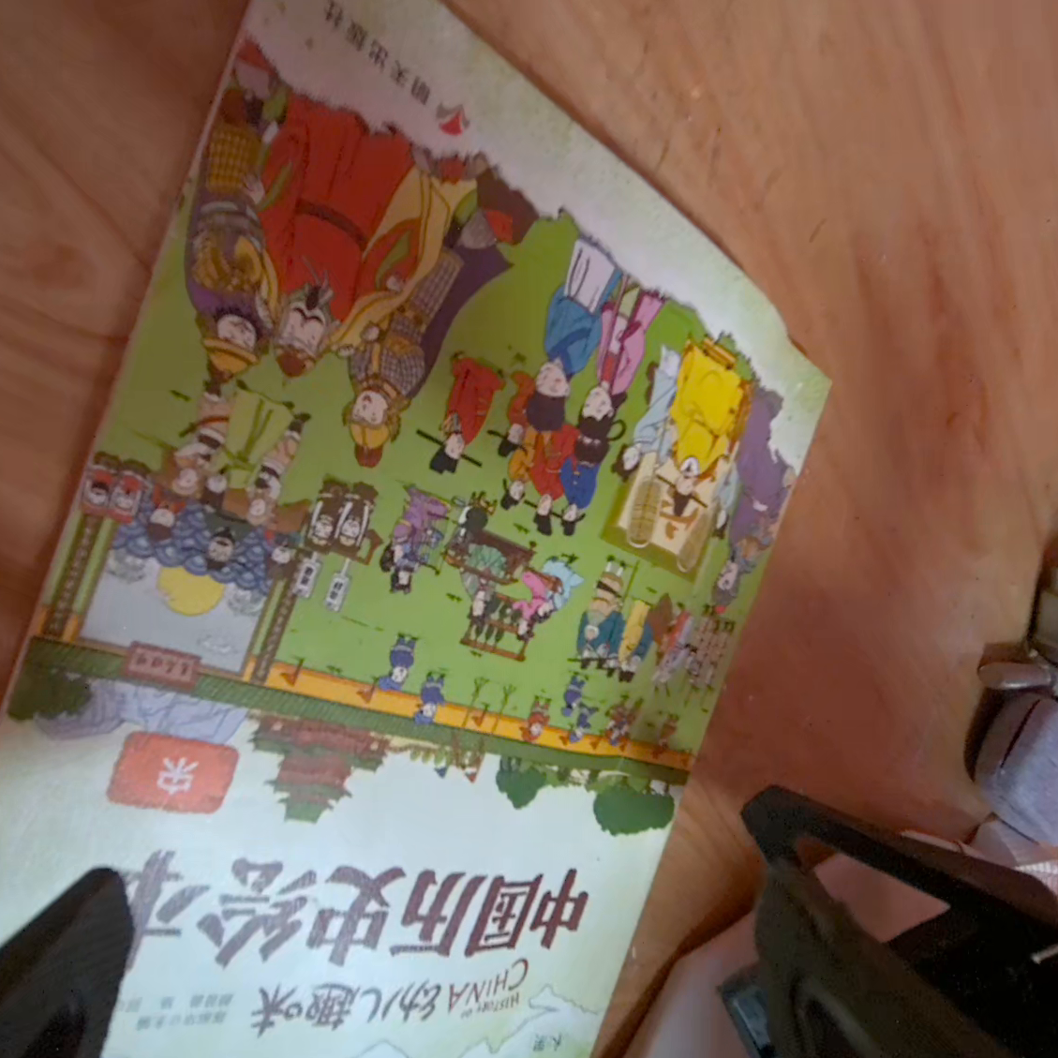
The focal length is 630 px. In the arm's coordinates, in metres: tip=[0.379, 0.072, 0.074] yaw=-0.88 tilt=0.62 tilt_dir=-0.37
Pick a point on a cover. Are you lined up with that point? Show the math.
Cover: at (456, 431)
Going straight down, the gripper lands at: (309, 758)
Gap right in the image ≈ 0.034 m
Gap up in the image ≈ 0.064 m
Image right, in the arm's axes = (cos(yaw), sin(yaw)) = (cos(-0.88), sin(-0.88)) = (0.637, -0.771)
Image up, in the arm's axes = (-sin(yaw), cos(yaw)) = (0.771, 0.637)
Move = gap right * image right + gap up * image up = 0.034 * (0.637, -0.771) + 0.064 * (0.771, 0.637) = (0.071, 0.015) m
Goal = tip + move = (0.379, 0.072) + (0.071, 0.015) = (0.450, 0.087) m
Distance to move = sqrt(0.071^2 + 0.015^2) = 0.073 m
Lined up (within 0.02 m)? 0.073 >= 0.02, so no
